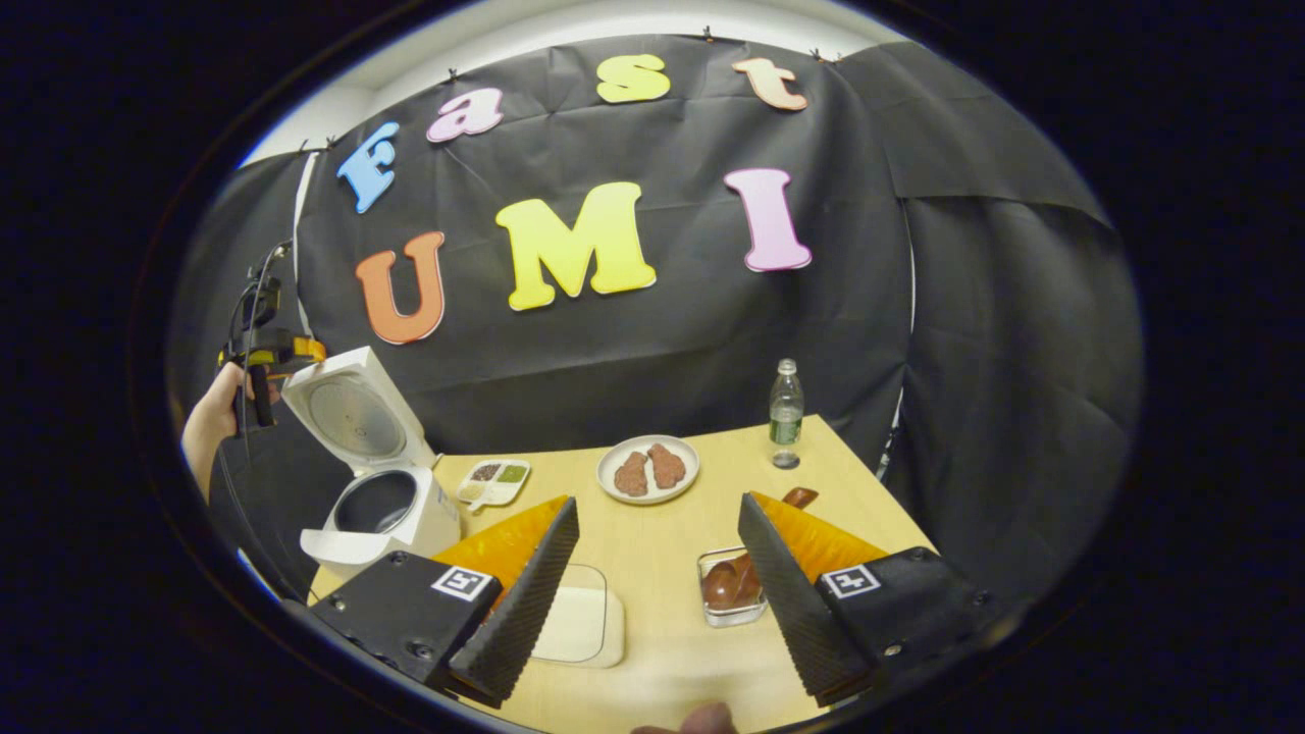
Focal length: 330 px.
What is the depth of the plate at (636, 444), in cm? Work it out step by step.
Physical size ≈ 21.0 cm
Edges: (597, 478), (699, 461)
Size in the image = √((699 − 597)² + (478 − 461)²) = 103 px
Depth = focal length × physical size ÷ size in the image = 330 × 21.0 ÷ 103 = 67.3 cm
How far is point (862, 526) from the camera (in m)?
0.391
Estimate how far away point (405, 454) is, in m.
0.439
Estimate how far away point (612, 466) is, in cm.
66.5
